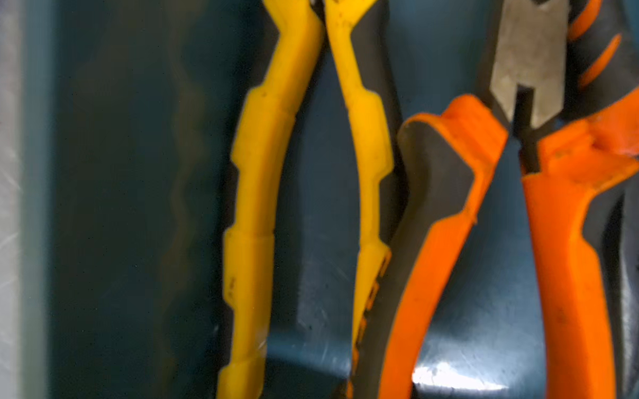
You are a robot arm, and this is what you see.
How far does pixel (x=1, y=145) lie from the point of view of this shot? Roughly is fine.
About 15 centimetres
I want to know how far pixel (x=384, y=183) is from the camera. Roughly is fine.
About 9 centimetres
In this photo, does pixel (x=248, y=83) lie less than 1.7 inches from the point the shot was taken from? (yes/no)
No
